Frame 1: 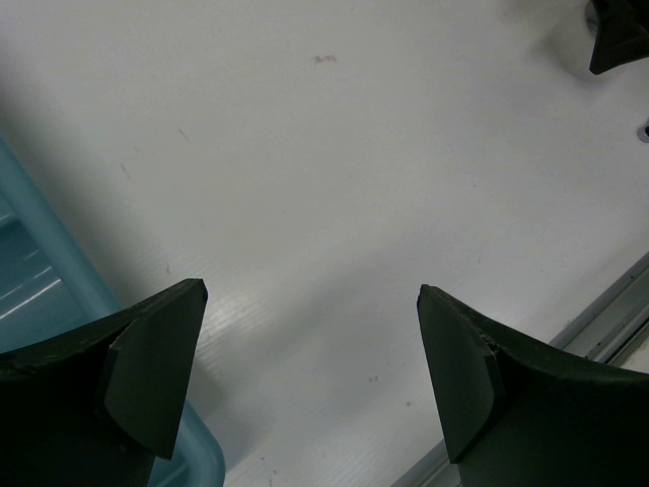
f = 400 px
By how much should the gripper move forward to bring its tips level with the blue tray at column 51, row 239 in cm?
8.6 cm forward.
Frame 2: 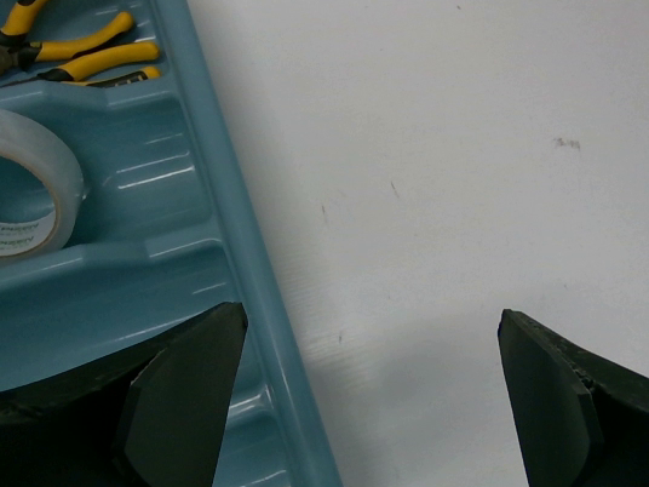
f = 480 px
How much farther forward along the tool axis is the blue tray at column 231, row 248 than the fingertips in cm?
About 11.6 cm.
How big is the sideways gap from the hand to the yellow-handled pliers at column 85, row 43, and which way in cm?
24.2 cm to the left, approximately.
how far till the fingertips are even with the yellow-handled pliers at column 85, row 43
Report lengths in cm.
29.7 cm in the pointing direction.
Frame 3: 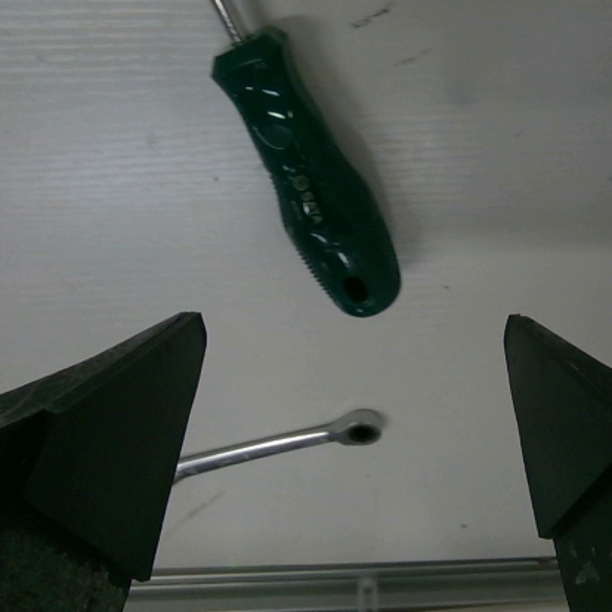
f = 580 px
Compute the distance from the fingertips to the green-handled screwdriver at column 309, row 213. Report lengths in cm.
4.2 cm away.
